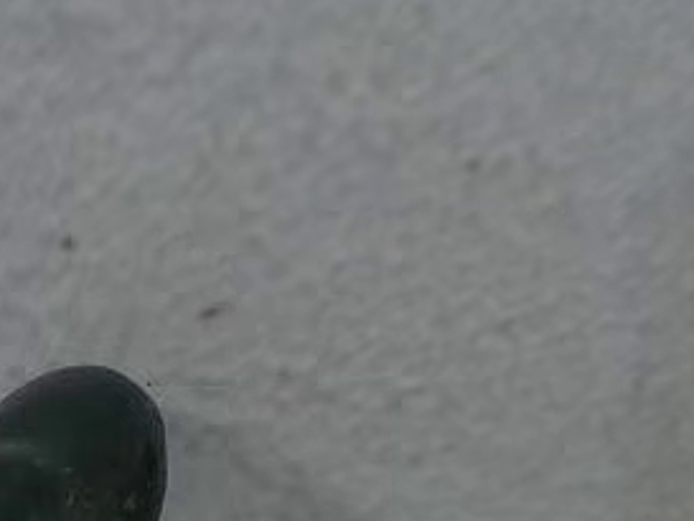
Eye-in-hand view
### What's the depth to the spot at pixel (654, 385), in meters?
0.118 m.

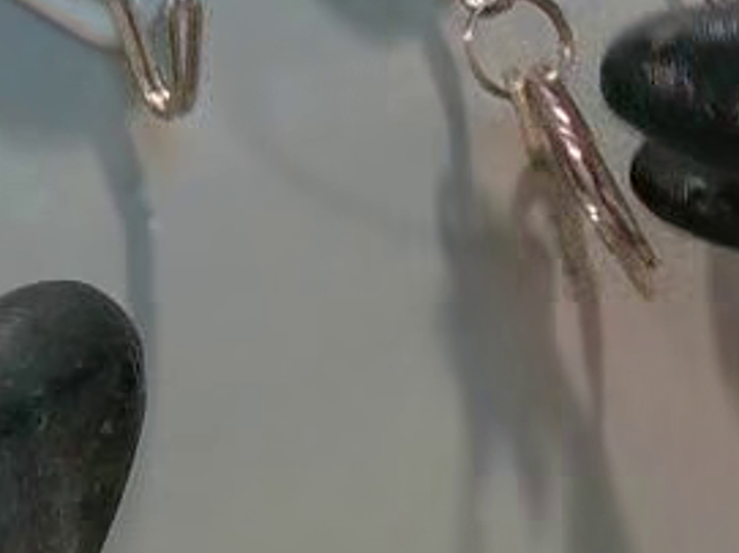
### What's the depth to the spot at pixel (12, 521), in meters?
0.073 m.

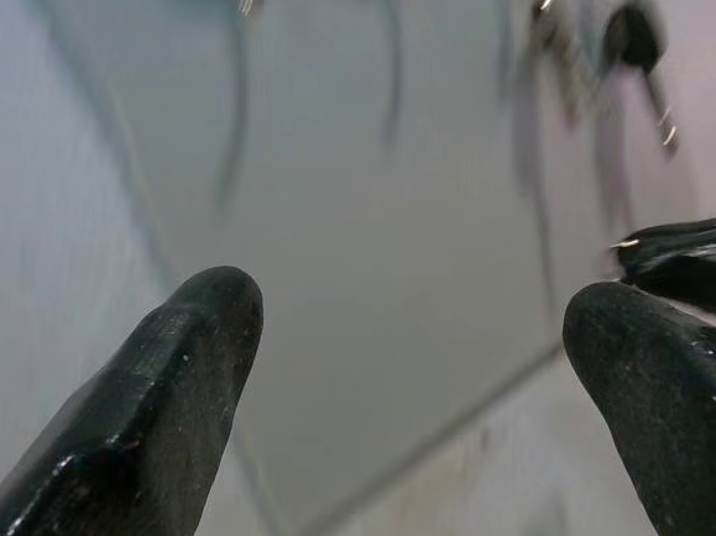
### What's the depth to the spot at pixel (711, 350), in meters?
0.067 m.

